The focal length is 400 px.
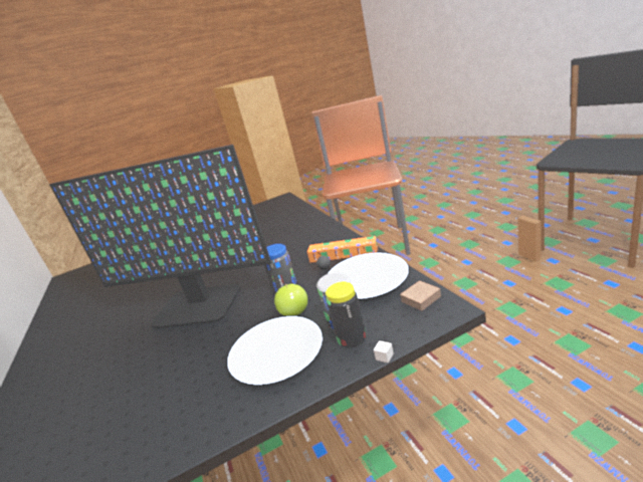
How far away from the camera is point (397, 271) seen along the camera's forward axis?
1045mm

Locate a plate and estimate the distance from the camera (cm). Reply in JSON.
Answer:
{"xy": [373, 273], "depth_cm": 107.6}

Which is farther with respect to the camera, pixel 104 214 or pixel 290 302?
pixel 104 214

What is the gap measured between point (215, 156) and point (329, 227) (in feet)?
1.94

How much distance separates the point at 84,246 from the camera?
3.593ft

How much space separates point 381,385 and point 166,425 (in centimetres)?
93.6

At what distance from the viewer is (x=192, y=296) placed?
113.6cm

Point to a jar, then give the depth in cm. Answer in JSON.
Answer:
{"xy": [346, 313], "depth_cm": 79.8}

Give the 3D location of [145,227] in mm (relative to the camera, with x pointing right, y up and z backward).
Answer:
(-454, 35, -1040)

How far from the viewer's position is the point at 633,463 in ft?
3.54

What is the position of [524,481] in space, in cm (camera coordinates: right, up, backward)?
(55.5, -65.7, -110.1)

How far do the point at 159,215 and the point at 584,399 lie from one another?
4.557 ft

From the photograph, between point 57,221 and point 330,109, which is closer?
point 57,221

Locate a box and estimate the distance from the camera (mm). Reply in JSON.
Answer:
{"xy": [420, 295], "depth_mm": 909}

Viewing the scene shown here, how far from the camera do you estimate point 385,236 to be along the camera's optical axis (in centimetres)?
262.3

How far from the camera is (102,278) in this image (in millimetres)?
1137

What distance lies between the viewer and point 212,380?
85.1 cm

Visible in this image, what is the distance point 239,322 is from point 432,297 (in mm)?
477

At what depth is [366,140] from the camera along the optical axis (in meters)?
2.45

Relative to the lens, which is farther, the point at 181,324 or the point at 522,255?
the point at 522,255
